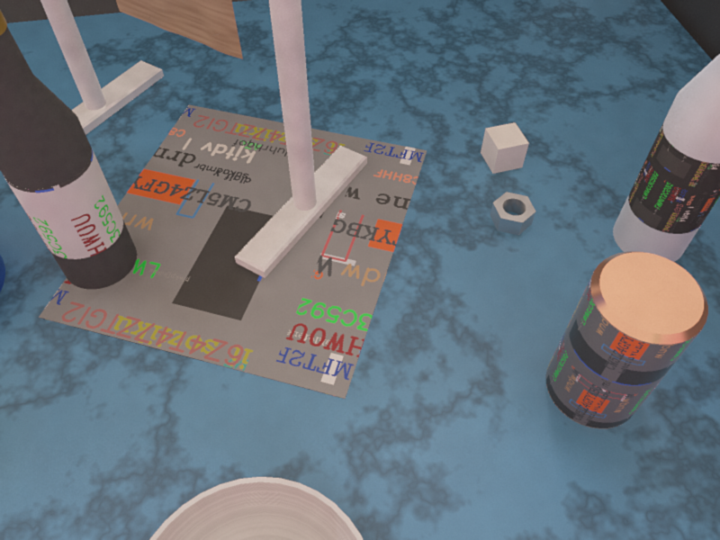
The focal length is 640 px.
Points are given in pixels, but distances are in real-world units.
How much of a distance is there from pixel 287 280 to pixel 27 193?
0.652 feet

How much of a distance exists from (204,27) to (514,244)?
1.012 ft

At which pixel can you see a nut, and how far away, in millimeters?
(513, 206), 564 millimeters

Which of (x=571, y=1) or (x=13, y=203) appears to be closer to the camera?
(x=13, y=203)

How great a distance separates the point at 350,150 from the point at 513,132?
0.152 metres

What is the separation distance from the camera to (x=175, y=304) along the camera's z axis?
50.7 cm

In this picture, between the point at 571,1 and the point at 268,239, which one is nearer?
the point at 268,239

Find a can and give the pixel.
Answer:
(624,337)

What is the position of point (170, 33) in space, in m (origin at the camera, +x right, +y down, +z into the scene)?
(-0.221, -0.275, 0.740)

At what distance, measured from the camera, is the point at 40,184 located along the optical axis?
0.423 metres

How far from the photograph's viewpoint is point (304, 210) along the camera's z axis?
21.74 inches

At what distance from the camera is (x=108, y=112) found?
641 millimetres

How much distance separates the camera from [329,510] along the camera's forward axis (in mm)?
365

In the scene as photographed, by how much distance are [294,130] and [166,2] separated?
0.483ft

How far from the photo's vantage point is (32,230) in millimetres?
556

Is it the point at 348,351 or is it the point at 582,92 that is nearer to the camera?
the point at 348,351

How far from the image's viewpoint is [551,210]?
0.571m

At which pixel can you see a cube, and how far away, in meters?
(504,148), 0.576 meters

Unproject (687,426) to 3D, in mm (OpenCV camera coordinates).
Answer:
(230, 110, 446)

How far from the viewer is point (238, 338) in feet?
1.602
